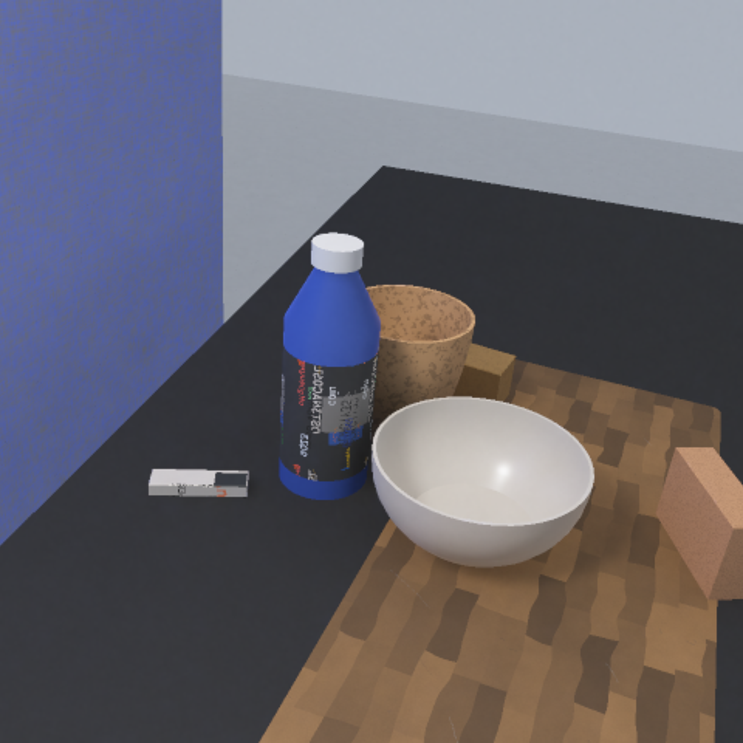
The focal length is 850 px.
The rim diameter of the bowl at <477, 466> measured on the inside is 12.9 cm.
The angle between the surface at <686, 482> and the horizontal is 90 deg.
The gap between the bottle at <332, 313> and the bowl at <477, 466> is 1.2 cm.
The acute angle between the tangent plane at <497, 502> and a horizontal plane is 0 deg.
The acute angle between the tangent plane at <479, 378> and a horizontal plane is 89 deg.
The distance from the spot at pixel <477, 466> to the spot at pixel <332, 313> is 15.5 cm.
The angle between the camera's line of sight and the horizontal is 29 deg.
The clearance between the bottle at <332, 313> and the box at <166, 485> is 2.1 cm.
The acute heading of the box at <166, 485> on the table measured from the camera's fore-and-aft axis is 84 deg.
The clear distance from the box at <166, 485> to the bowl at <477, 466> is 8.4 cm.
